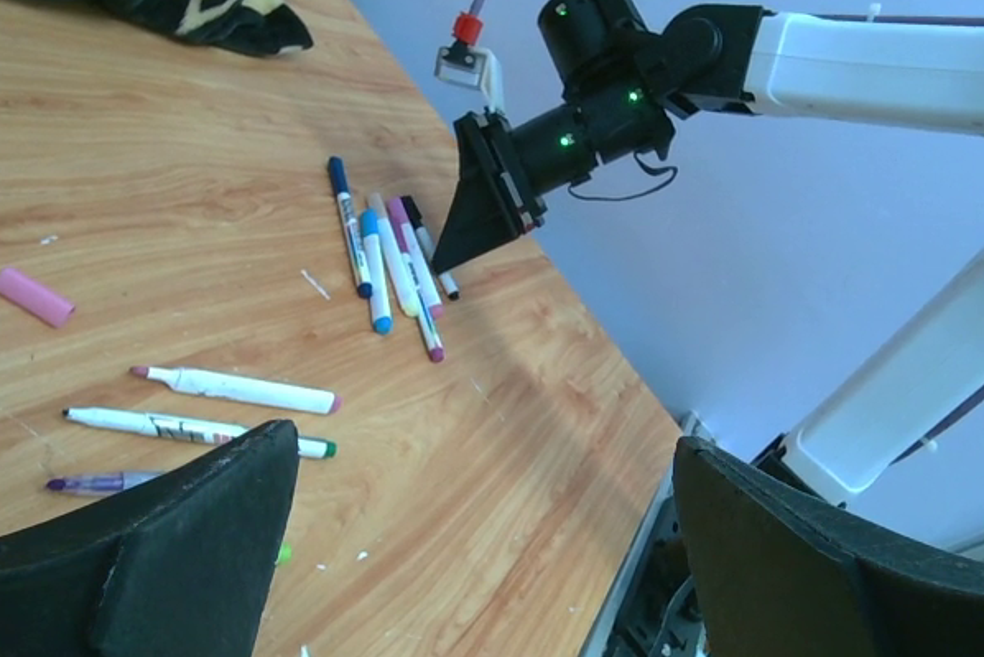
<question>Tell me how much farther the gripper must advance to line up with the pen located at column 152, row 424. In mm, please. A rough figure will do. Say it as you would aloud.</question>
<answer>seventy-six millimetres</answer>
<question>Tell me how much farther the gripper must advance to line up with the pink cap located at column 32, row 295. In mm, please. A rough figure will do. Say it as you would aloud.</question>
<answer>one hundred fourteen millimetres</answer>
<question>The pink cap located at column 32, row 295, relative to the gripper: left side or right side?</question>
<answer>left</answer>
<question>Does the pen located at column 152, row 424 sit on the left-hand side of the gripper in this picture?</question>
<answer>yes</answer>
